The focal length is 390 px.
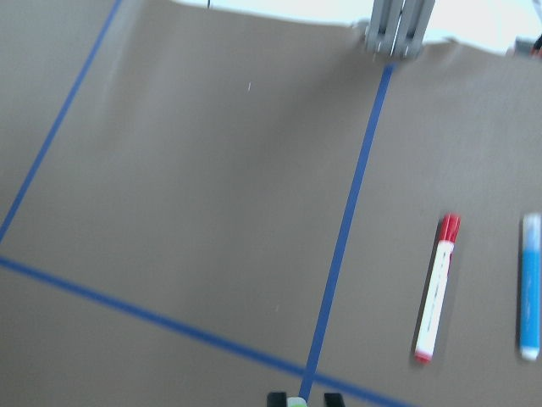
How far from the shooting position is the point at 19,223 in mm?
491

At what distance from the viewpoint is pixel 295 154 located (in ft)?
1.637

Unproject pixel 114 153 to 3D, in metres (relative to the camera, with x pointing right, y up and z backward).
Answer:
(-0.211, 0.066, -0.528)

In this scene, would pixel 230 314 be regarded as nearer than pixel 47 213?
Yes

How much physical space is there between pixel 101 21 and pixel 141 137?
10.35 inches

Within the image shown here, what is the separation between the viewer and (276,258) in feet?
1.443

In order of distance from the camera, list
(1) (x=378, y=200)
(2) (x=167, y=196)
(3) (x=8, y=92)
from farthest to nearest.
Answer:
1. (3) (x=8, y=92)
2. (2) (x=167, y=196)
3. (1) (x=378, y=200)

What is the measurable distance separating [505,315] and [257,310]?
250mm

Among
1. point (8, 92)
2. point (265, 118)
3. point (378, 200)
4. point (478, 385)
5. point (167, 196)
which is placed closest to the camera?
point (478, 385)

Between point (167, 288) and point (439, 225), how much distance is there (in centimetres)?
31.3

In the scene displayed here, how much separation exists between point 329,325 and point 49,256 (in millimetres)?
337

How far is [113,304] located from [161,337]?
0.070 metres

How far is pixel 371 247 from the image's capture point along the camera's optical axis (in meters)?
0.435

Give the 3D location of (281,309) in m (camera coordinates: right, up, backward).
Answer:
(0.011, -0.113, -0.413)

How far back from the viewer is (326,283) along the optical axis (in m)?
0.422

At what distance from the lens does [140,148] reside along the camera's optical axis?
527 mm

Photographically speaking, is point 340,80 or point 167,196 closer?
point 167,196

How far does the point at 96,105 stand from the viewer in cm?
57.0

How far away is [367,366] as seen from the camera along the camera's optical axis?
1.246 ft

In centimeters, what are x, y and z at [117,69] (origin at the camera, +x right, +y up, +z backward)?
(-23.6, 20.2, -59.8)

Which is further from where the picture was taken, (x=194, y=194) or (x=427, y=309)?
(x=194, y=194)

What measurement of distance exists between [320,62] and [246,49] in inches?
4.59

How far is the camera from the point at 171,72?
1.921ft
